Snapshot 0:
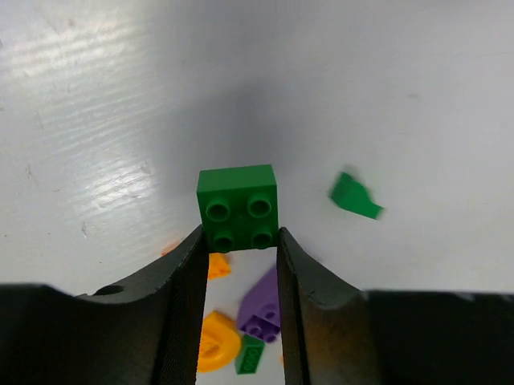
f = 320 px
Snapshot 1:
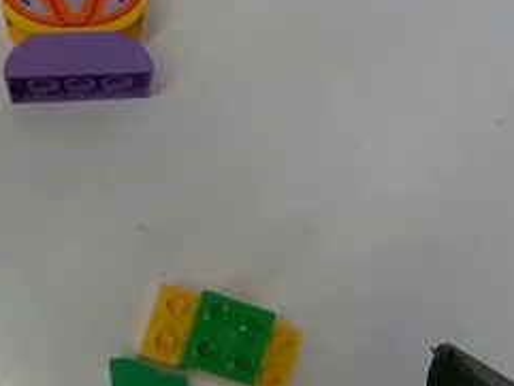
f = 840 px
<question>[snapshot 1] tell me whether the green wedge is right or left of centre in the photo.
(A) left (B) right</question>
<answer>A</answer>
